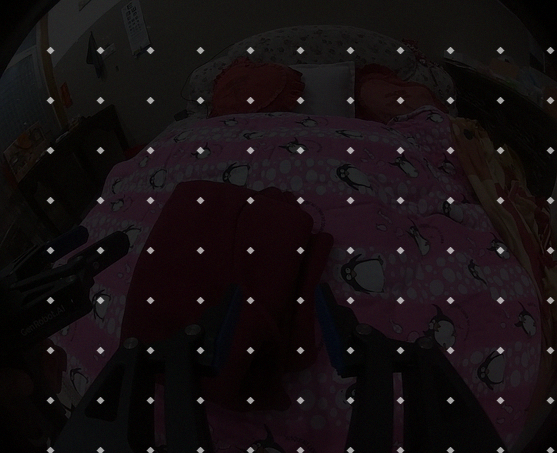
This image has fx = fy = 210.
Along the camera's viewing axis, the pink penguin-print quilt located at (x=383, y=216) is 25.3 cm out.
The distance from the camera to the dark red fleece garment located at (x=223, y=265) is 17.9 cm.
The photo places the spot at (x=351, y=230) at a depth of 24.9 cm.
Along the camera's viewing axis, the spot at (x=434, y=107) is 36.4 cm out.
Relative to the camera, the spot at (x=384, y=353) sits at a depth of 5.8 cm.
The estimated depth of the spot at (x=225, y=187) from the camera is 25.2 cm.
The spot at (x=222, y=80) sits 72.9 cm from the camera.
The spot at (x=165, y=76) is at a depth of 99.5 cm.
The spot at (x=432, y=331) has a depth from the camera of 17.1 cm.
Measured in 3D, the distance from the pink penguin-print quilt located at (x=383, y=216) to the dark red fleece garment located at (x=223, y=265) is 20.3 cm.
